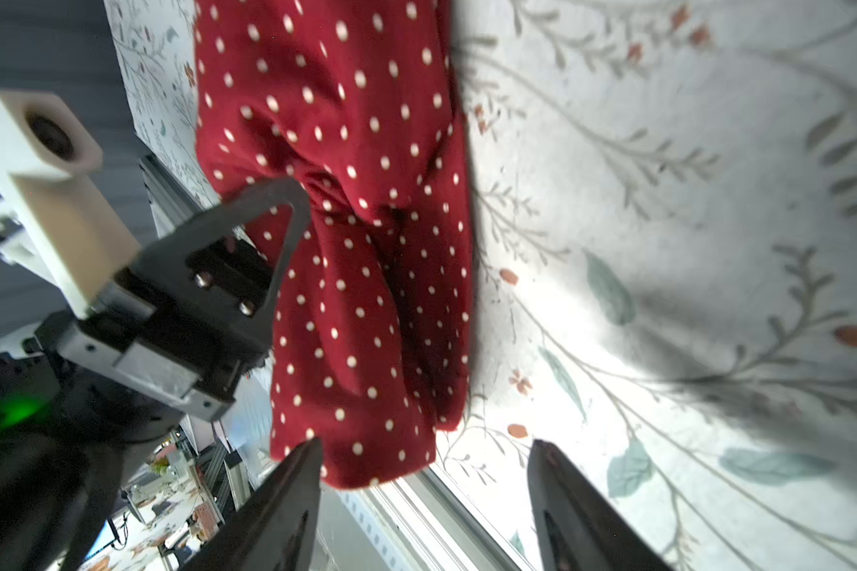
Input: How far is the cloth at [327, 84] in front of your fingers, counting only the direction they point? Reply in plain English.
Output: The approach depth from the fingertips to the cloth at [327, 84] is about 2.7 inches.
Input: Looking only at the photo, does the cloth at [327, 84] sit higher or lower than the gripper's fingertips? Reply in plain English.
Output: The cloth at [327, 84] is higher in the photo.
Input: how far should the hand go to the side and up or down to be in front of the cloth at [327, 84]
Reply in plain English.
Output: Lining up the fingers on the cloth at [327, 84] means moving them 1.5 inches to the left and 3.6 inches up.
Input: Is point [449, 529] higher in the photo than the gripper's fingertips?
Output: No.
